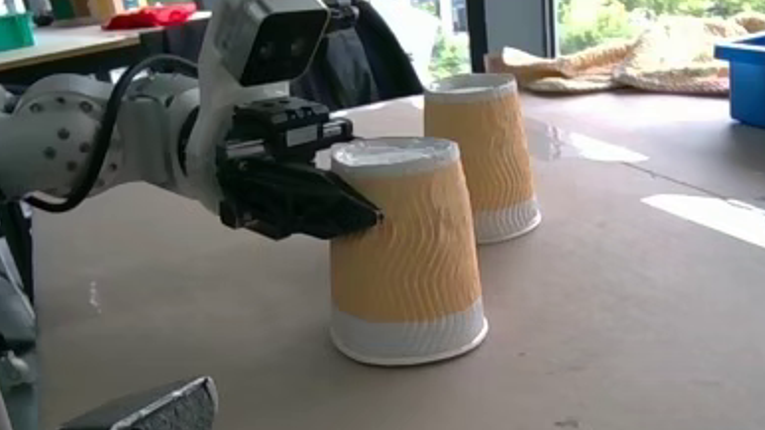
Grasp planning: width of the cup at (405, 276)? The cup at (405, 276) has a width of 62 millimeters.
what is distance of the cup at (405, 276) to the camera Relative to the camera, the cup at (405, 276) sits at a depth of 326 millimeters.
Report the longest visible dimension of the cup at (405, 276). The physical length of the cup at (405, 276) comes to roughly 98 millimeters.
